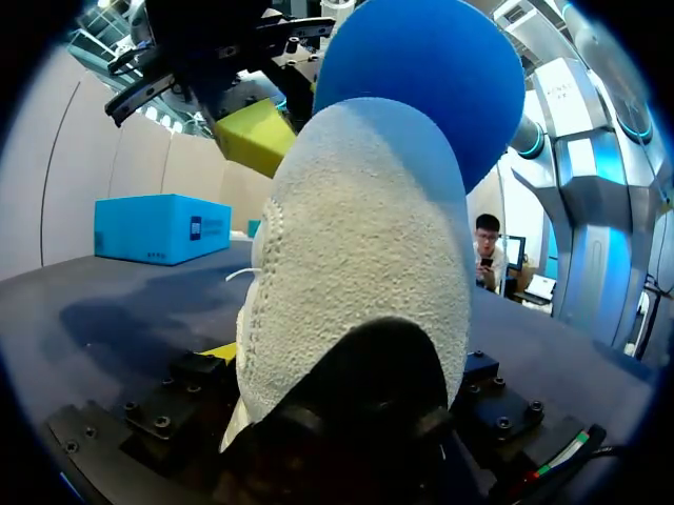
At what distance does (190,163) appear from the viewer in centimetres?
203.0

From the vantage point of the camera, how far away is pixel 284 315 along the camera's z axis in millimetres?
48

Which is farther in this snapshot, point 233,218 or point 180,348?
point 233,218

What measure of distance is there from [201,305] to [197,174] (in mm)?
2668

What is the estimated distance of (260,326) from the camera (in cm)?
4.9

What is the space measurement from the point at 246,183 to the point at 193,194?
0.685 m

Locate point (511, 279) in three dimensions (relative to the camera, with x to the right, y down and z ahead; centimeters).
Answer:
(184.0, 22.5, 178.8)

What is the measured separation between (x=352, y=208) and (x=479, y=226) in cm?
159.6

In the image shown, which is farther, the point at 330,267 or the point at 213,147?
the point at 213,147

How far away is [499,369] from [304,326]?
0.173 m

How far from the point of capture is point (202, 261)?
432 mm

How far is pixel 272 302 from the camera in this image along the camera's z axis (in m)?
0.049

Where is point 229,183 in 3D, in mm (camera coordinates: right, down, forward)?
(-1338, -937, 2476)

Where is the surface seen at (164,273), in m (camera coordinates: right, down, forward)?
(-0.293, 0.026, 0.301)

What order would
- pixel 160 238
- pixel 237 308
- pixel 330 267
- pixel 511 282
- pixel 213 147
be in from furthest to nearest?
1. pixel 213 147
2. pixel 511 282
3. pixel 160 238
4. pixel 237 308
5. pixel 330 267

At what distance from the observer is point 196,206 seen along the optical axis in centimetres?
43.3

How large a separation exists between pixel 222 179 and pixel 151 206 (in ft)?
8.505

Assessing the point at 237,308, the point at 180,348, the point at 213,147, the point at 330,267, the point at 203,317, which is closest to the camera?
the point at 330,267

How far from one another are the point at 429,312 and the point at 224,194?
9.645ft

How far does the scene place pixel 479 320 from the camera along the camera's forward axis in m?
0.231

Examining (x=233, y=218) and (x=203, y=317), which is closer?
(x=203, y=317)

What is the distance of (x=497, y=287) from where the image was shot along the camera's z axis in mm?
1404

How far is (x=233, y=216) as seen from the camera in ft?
8.191
